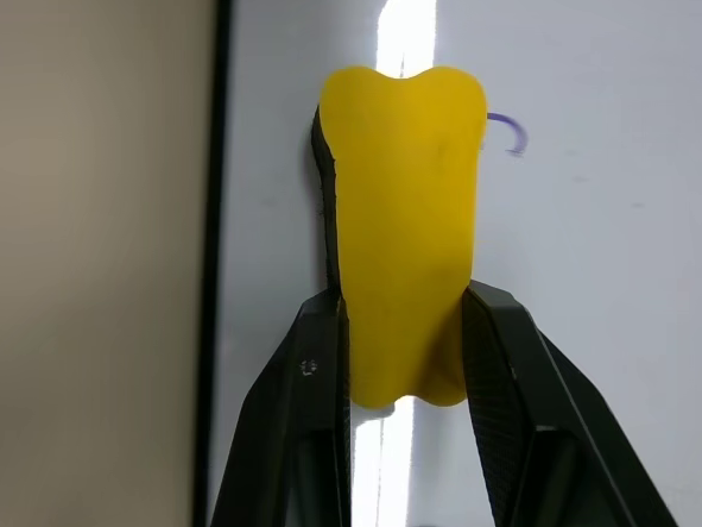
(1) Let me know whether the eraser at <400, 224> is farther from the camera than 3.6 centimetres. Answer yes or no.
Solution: Yes
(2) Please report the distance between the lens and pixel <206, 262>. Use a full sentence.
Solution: The estimated depth of pixel <206, 262> from the camera is 10.6 centimetres.
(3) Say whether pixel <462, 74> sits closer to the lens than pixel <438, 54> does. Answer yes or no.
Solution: Yes
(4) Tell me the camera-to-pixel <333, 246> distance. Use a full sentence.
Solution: The camera is separated from pixel <333, 246> by 9.6 centimetres.
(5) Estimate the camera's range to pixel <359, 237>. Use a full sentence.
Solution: In this image, the depth of pixel <359, 237> is roughly 8.7 centimetres.
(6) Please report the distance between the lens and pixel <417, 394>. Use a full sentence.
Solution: Seen from the camera, pixel <417, 394> lies at a depth of 9.5 centimetres.
